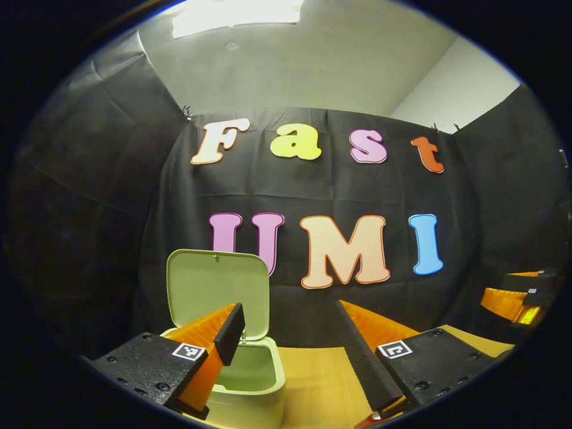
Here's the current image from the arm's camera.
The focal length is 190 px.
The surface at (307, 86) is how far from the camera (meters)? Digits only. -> 1.78
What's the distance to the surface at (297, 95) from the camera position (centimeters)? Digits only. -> 192
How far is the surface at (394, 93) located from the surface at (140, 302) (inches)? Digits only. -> 123
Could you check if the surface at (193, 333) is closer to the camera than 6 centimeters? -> no
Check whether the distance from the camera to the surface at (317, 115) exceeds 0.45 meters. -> yes
